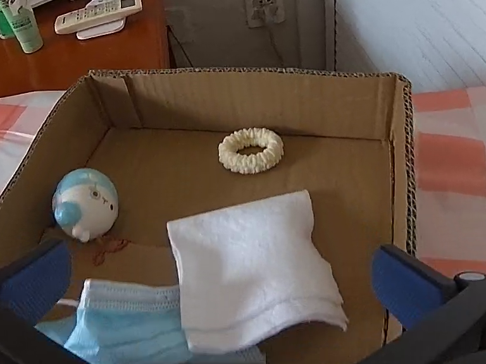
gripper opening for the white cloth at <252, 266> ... 9 centimeters
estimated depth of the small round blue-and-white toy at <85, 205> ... 30 centimeters
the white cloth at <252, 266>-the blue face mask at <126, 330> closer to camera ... the blue face mask
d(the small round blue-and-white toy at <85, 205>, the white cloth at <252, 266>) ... 12 centimeters
